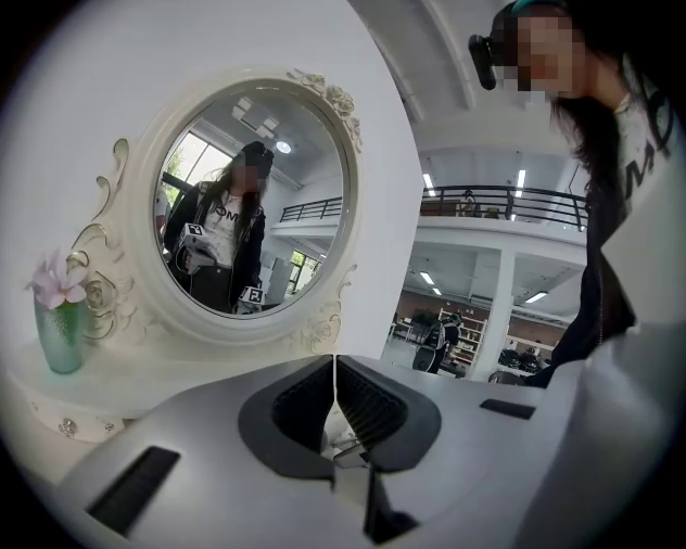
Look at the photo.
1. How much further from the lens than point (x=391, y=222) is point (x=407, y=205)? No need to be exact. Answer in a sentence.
Point (x=407, y=205) sits deeper in the scene than point (x=391, y=222), by 15 centimeters.
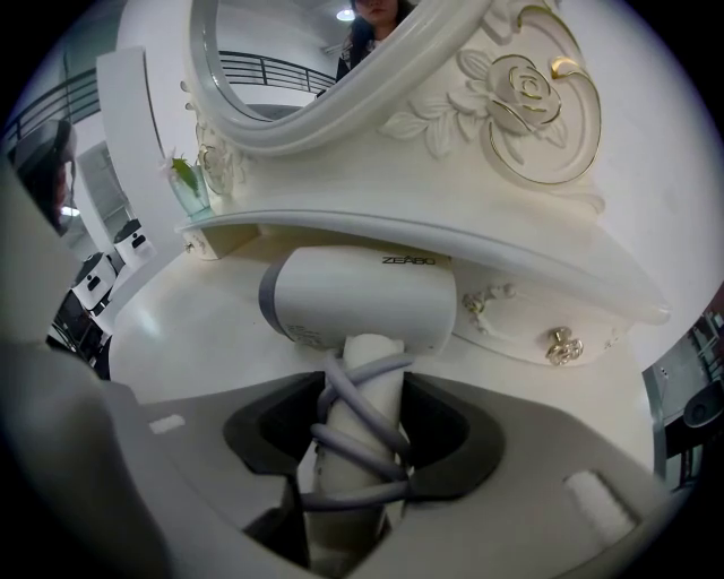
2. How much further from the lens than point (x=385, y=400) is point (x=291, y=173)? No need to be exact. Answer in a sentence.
Point (x=291, y=173) sits deeper in the scene than point (x=385, y=400), by 14 centimeters.
